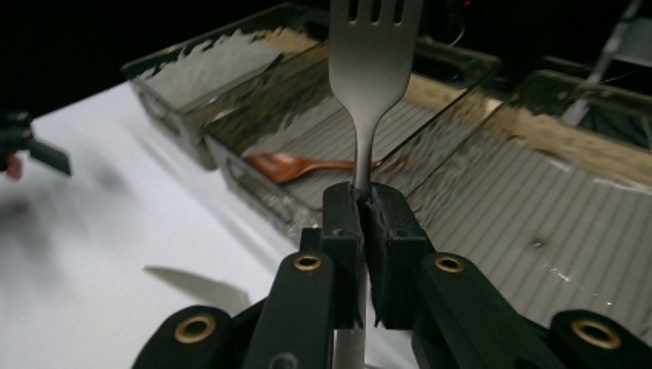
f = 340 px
i need the depth for the fork at pixel (368,73)
(in centimeters) Answer: 8.4
Estimate the camera's range to the surface at (242,22). (in centimeters) Answer: 47.2
How far off is the surface at (552,308) from whoever took this picture in centimeters? Answer: 23.2
Depth estimate for the surface at (391,200), please. (in centimeters) Answer: 8.6
Report the depth value at the surface at (111,325). (in centimeters) Answer: 25.3
Which object has the greater depth, the surface at (105,314) or the surface at (502,179)? Answer: surface at (502,179)
Please tell me the depth of the surface at (606,280) as seen from the camera. (in centimeters) Answer: 24.2
How far off is the surface at (242,22) from the fork at pixel (368,73) in centimeters? Answer: 45.7
